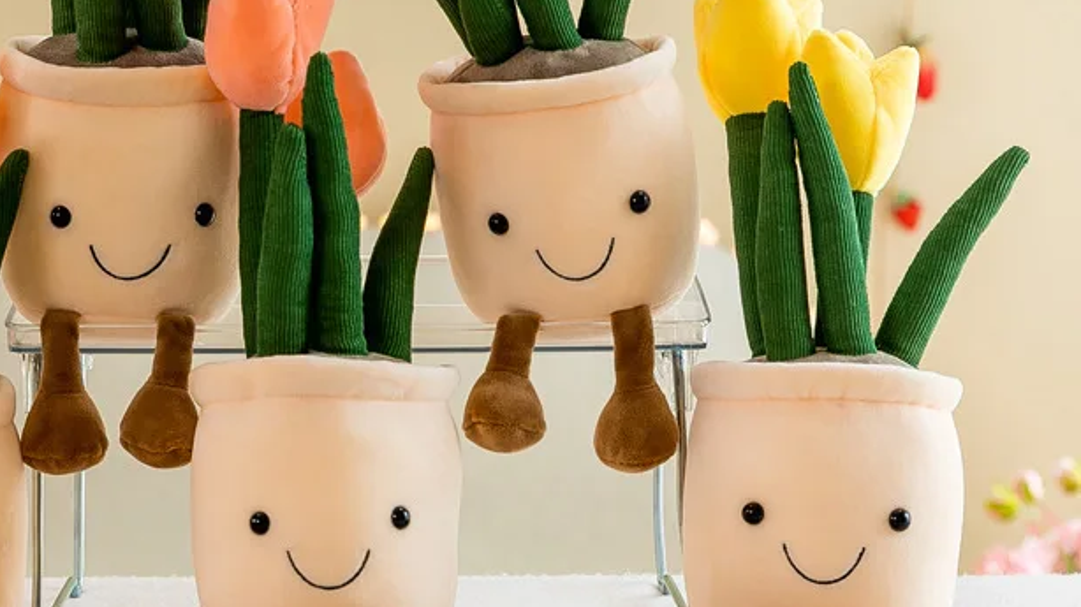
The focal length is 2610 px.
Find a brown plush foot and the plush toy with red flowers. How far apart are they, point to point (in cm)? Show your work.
Brown plush foot: at (62, 405), depth ≈ 106.7 cm
Plush toy with red flowers: at (527, 58), depth ≈ 106.4 cm
Offset across the image ≈ 23.7 cm
Depth offset = 106.7 - 106.4 = 0.3 cm
Total distance = √(offset across the image² + depth offset²) = √(23.7² + 0.3²) = 23.7 cm
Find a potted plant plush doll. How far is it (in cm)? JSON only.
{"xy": [113, 34], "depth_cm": 107.3}
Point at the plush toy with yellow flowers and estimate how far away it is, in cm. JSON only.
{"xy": [823, 382], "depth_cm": 102.0}
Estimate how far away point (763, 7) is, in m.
1.054
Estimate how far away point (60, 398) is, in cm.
107.0
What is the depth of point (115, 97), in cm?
106.5
